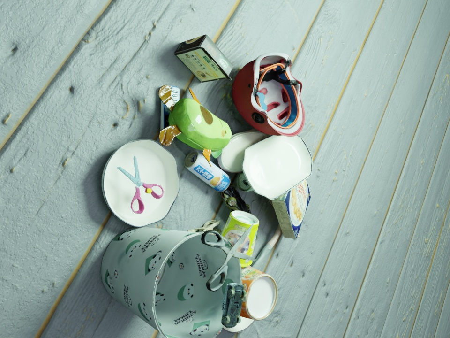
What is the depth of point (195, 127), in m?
1.01
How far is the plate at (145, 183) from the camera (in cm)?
101.0
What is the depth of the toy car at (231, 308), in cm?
87.6
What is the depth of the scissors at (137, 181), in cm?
97.2
